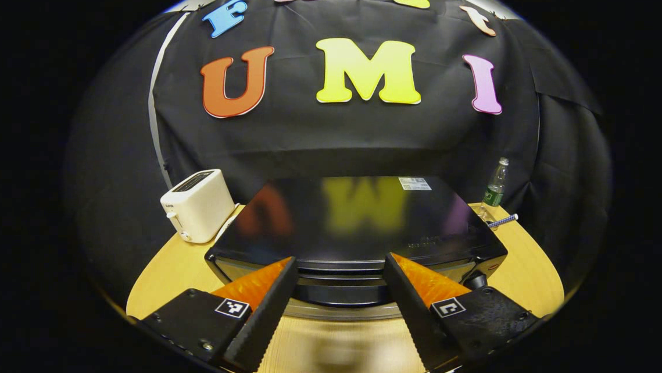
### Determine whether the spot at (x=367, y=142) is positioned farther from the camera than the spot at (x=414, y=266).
yes

